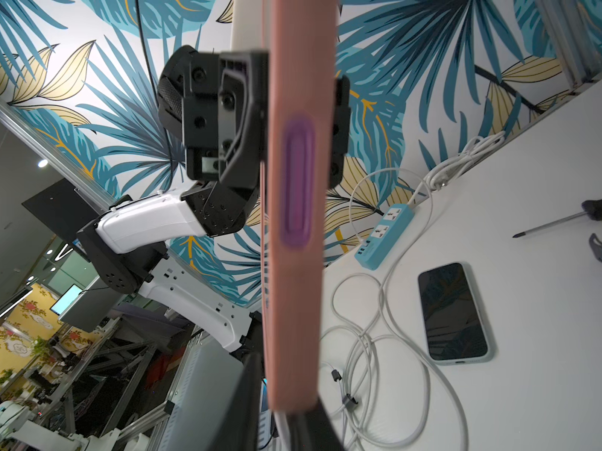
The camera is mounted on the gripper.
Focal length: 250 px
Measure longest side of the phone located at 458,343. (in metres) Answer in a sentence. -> At its longest, the phone located at 458,343 measures roughly 0.147 m.
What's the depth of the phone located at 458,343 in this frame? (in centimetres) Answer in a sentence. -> In this image, the depth of the phone located at 458,343 is roughly 33.9 cm.
